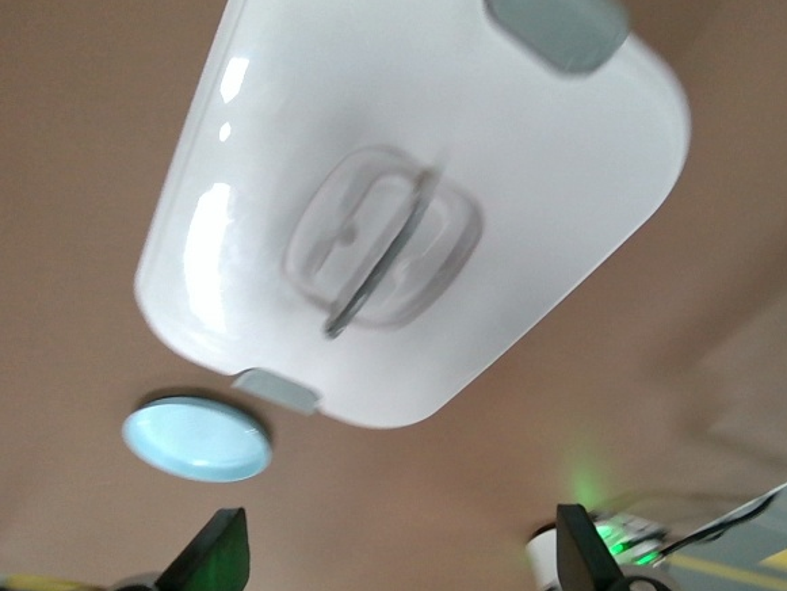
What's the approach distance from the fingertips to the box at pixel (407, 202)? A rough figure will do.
15 centimeters
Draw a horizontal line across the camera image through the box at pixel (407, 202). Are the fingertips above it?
no
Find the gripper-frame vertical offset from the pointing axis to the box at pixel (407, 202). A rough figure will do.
11 centimeters up
